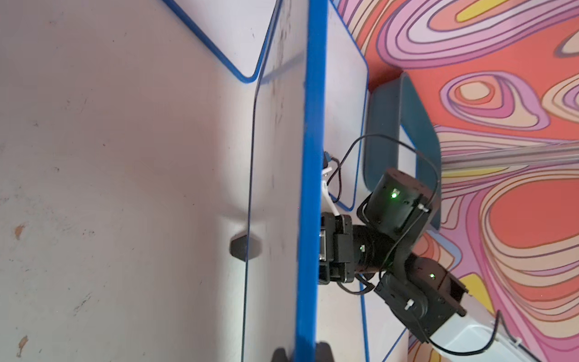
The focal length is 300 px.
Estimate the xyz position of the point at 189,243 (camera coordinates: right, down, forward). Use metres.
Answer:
(-0.090, 0.053, 0.272)

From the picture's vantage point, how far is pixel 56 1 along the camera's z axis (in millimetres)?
207

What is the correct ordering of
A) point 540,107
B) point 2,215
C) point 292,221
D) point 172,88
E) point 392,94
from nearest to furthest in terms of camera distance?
point 292,221 < point 2,215 < point 172,88 < point 392,94 < point 540,107

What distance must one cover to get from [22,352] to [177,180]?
14.6 cm

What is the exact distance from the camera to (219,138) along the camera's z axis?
0.31 metres

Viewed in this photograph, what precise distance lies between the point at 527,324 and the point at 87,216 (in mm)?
852

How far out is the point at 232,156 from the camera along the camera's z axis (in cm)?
32.2

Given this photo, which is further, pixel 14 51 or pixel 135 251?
pixel 135 251

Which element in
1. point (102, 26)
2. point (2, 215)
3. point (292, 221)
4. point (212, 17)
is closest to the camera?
point (292, 221)

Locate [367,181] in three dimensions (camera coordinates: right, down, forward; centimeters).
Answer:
(14.8, 0.1, 58.2)

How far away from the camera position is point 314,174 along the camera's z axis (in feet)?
0.25

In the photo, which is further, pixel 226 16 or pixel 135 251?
pixel 226 16

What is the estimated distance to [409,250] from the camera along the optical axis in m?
0.36

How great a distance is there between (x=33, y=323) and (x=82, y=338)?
3.1 centimetres

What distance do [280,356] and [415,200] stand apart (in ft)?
0.98

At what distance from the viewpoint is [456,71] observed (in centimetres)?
62.0

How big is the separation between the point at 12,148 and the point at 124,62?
0.10 m

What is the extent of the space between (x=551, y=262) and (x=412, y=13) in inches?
23.63

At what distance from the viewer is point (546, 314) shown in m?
0.65

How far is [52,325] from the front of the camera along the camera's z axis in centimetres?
18.7

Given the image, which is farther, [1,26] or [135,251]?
[135,251]

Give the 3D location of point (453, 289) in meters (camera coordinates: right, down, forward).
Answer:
(0.197, 0.122, 0.361)

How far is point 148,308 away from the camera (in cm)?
23.7
